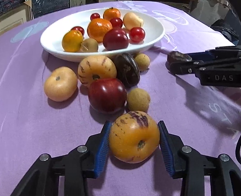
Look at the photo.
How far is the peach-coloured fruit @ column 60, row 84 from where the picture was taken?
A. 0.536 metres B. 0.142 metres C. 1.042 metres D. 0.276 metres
B
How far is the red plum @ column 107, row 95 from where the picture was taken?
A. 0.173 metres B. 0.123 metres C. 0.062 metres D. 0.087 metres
B
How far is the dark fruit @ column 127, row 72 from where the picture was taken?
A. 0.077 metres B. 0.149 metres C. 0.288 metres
B
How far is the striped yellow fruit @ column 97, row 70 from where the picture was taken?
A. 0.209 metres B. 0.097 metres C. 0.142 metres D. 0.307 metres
C
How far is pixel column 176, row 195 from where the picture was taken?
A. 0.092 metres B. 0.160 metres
A
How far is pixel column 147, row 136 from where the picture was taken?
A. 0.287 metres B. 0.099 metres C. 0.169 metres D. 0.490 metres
B
